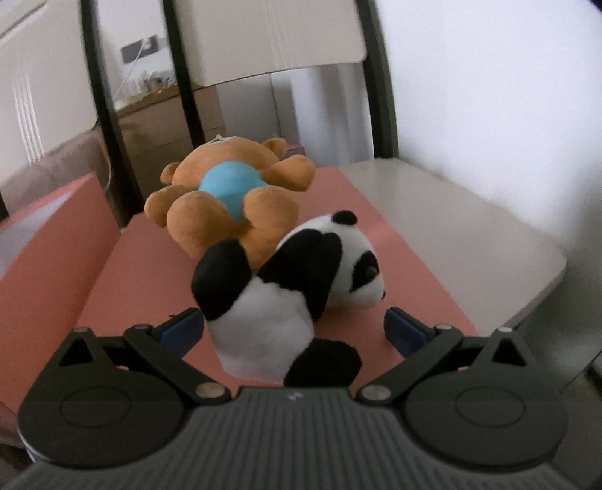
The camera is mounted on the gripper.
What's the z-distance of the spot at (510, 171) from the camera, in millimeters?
260 mm

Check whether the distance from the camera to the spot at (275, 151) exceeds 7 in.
Yep

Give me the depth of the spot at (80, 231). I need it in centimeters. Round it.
25 cm

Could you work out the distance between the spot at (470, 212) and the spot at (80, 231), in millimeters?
461 mm

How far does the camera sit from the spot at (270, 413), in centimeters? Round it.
5 cm

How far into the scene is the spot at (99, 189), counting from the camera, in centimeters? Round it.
33 cm

